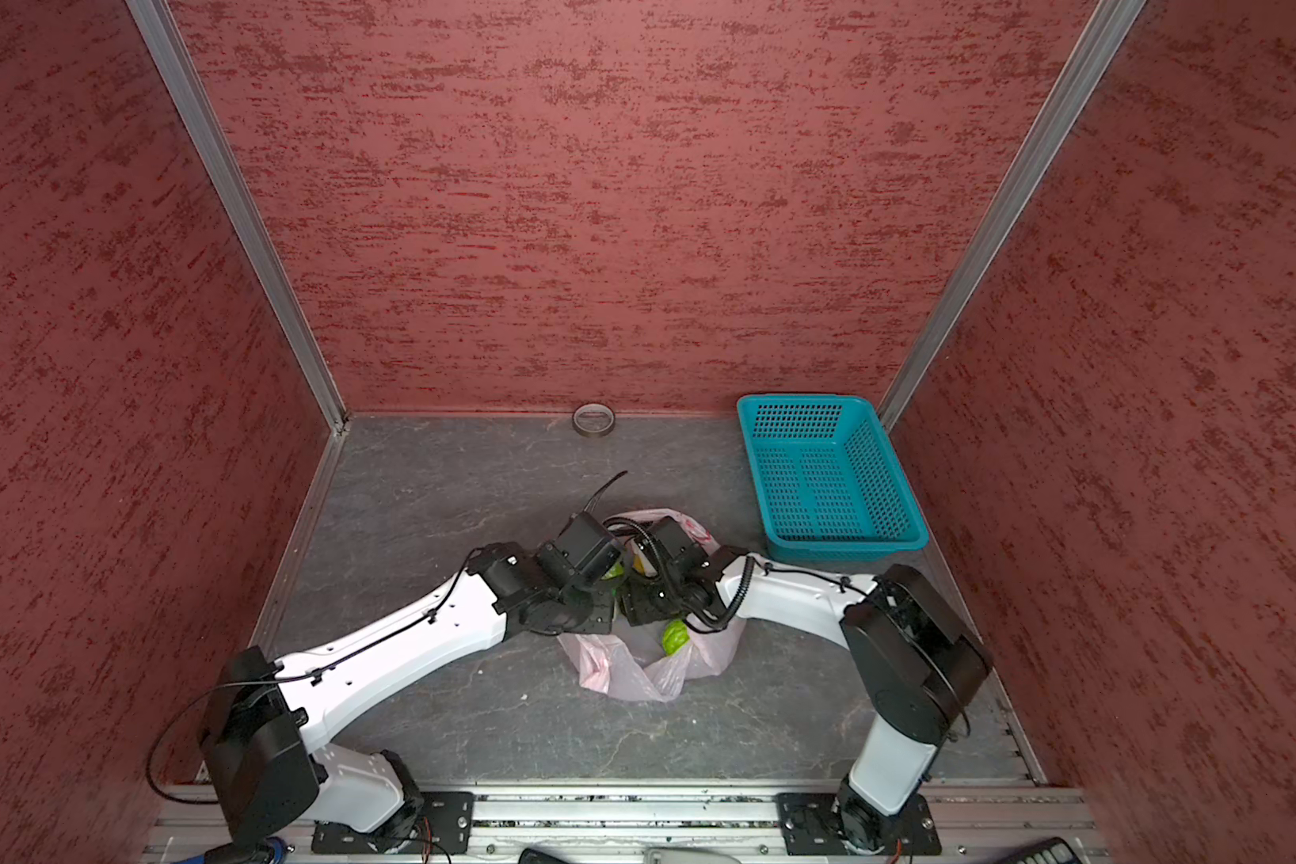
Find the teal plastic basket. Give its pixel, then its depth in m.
(831, 484), 1.130 m
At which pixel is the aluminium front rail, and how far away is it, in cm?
(558, 823), 76.6 cm
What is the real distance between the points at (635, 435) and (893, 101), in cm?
68.5
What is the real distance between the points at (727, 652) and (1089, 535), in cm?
50.8
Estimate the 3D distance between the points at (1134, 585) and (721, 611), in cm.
51.6
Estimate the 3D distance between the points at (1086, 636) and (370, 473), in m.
1.185
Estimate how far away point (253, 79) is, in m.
0.787
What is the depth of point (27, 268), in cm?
57.5
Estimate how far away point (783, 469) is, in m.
1.154
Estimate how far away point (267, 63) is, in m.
0.772
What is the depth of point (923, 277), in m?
1.030
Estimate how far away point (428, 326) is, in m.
1.099
